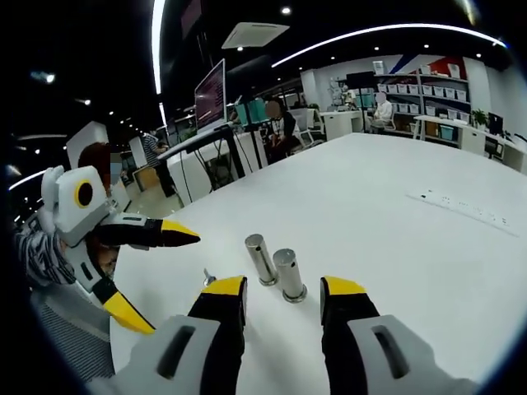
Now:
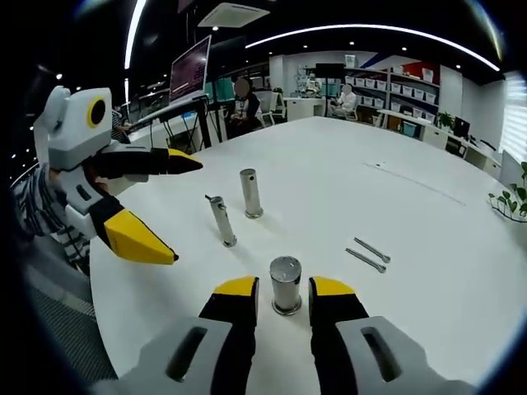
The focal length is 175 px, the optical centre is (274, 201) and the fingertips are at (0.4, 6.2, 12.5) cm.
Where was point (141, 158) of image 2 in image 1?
[136, 232]
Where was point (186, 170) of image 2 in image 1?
[184, 243]
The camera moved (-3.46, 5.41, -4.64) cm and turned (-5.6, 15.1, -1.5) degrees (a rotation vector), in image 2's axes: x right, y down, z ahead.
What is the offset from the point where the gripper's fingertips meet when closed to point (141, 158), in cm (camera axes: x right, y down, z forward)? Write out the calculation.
Match in image 1: (136, 232)
Lens distortion: too large to triangulate
Depth ~ 14.6 cm
Right of the camera ~ -14.6 cm
Down from the camera ~ -4.7 cm
Offset = (right, down, depth) - fingertips = (-14.6, -4.7, 14.6) - (0.4, 6.2, 12.5) = (-15.0, -10.9, 2.1) cm
Between the fingers? no
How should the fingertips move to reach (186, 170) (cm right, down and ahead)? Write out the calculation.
Match in image 1: (184, 243)
Lens distortion: noticeable, but triangulation still works here
Corrected for the turn = (184, 243) rotated by (5.6, -15.1, 1.5) degrees = (116, 228)
Parallax in x = 116 - 186 = -70 px
Pixels from centre = 116 - 274 = -158 px
Depth = (focal length * move right - pixels from centre * move ahead) / parallax = (175 * (-3.46) - (-158) * (-4.64)) / (-70) = (-605.5 - 733.12) / (-70) = -1338.62 / (-70) = 19.1 cm
Right of the camera ~ -10.7 cm
Down from the camera ~ -3.7 cm
Offset = (right, down, depth) - fingertips = (-10.7, -3.7, 19.1) - (0.4, 6.2, 12.5) = (-11.1, -9.9, 6.6) cm
Between the fingers? no
